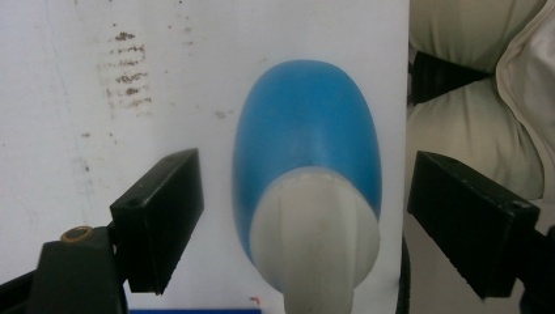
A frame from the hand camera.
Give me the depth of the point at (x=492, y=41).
35.9 cm.
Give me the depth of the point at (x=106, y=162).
25.9 cm.
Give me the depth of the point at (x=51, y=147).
25.8 cm.
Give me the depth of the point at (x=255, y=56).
23.9 cm.
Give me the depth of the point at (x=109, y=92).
24.7 cm.
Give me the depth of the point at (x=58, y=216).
27.1 cm.
